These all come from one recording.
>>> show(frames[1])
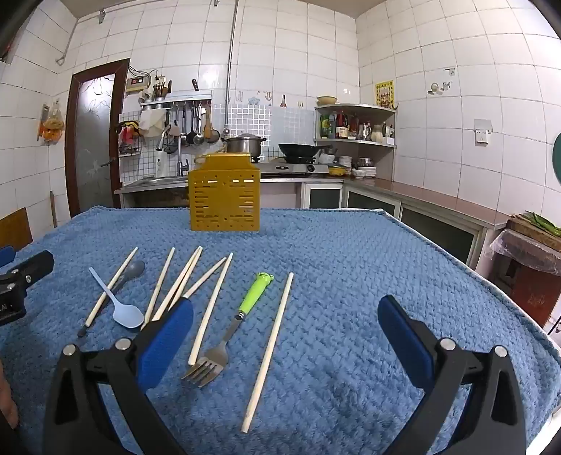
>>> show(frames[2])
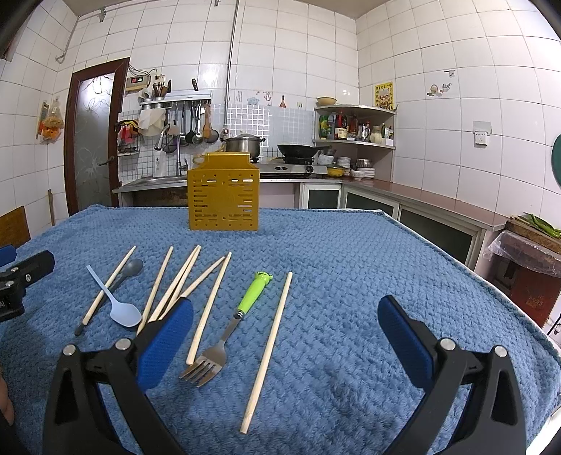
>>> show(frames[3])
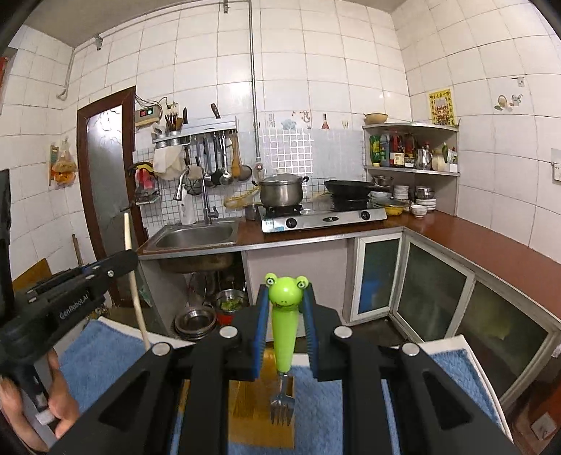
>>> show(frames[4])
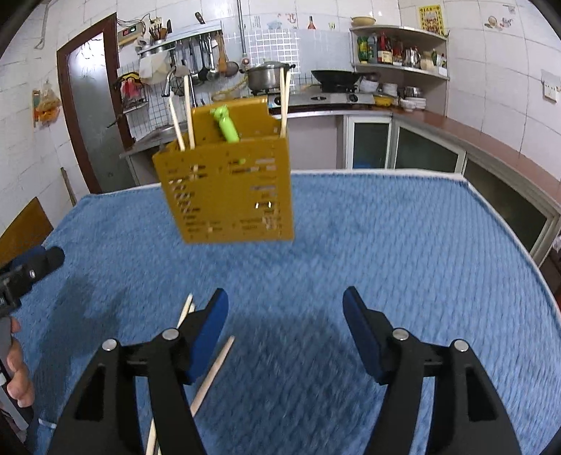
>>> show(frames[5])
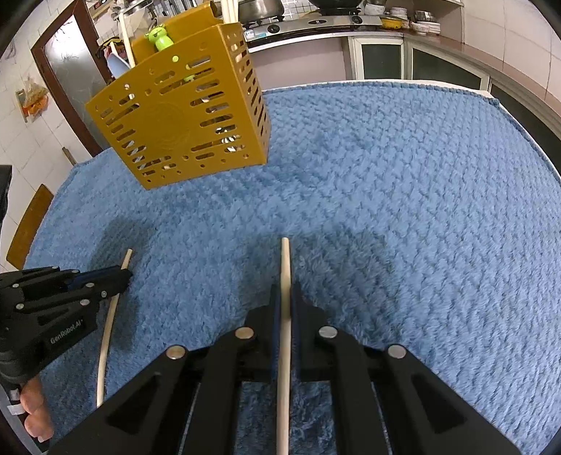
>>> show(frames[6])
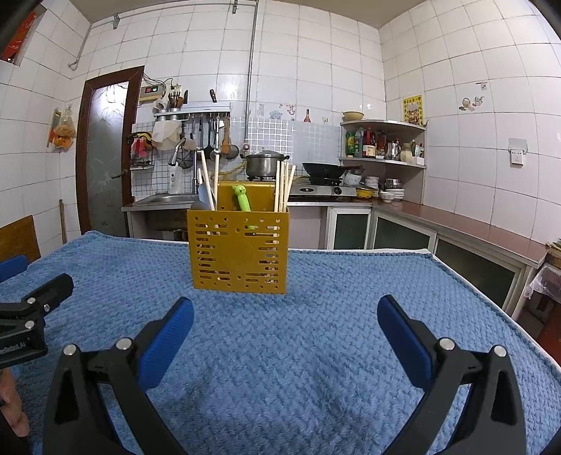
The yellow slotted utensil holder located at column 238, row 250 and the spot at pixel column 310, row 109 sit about 175.0 cm from each other.
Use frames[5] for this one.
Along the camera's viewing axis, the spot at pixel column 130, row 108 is 14.1 cm out.
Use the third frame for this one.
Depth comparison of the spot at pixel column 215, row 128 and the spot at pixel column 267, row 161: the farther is the spot at pixel column 267, row 161.
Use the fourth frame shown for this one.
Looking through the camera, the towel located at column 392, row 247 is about 25.0 cm away.
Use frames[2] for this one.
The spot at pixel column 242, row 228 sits 47.3 cm from the camera.
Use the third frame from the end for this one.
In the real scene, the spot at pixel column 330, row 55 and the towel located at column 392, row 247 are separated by 169.8 cm, point to point.
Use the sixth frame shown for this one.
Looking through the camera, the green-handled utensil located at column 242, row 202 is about 36.2 cm away.
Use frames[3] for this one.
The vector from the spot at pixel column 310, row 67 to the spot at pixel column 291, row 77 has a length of 18.8 cm.
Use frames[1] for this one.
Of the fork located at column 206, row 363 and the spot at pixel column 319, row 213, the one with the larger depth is the spot at pixel column 319, row 213.
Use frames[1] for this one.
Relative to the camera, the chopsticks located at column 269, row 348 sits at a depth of 18.0 cm.
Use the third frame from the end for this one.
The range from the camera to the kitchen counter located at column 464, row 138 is 66.9 cm.
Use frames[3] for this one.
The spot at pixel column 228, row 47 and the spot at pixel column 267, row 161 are 97.7 cm apart.
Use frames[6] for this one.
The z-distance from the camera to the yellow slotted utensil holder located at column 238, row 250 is 32.6 cm.
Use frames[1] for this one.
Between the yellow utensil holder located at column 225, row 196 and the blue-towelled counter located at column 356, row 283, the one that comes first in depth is the blue-towelled counter.
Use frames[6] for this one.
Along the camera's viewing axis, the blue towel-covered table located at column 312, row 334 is 25.1 cm out.
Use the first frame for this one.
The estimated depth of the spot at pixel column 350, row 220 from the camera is 58.5 cm.
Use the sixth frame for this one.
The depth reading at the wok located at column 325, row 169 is 143.7 cm.
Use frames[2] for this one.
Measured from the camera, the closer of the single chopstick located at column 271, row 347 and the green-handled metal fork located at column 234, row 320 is the single chopstick.
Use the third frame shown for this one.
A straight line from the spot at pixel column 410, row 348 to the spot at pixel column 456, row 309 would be 106.5 cm long.
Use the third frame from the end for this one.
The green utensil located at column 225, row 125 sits 24.5 cm from the camera.
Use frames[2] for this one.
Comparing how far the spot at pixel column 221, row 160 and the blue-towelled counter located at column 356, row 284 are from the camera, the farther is the spot at pixel column 221, row 160.
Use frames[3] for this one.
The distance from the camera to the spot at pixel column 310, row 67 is 135.9 cm.
